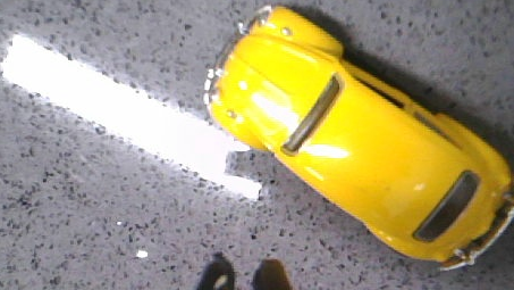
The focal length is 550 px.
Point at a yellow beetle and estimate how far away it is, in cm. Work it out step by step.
Pixel: (434, 191)
Edges: (324, 195), (397, 89)
Span in pixels = sqrt((397 - 324)**2 + (195 - 89)**2) = 129 px
True span ~ 4.2 cm
Depth = focal length * true span / span in pixels = 550 * 4.2 / 129 = 17.9 cm
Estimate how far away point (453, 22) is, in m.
0.196
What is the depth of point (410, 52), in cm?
20.0
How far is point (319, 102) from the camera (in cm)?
17.4
